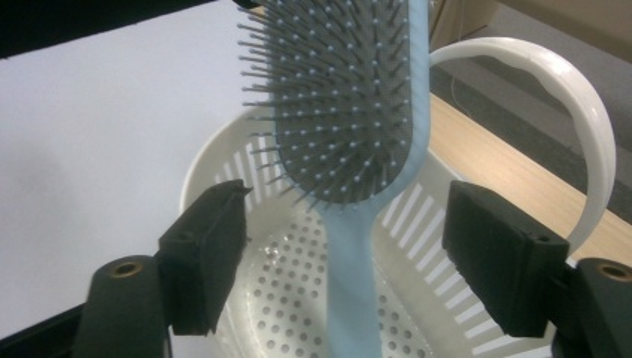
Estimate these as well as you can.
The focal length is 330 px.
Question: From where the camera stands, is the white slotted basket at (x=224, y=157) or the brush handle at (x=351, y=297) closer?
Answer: brush handle

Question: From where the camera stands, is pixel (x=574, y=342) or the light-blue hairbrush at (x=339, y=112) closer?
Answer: pixel (x=574, y=342)

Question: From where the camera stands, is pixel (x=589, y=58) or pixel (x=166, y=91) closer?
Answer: pixel (x=166, y=91)

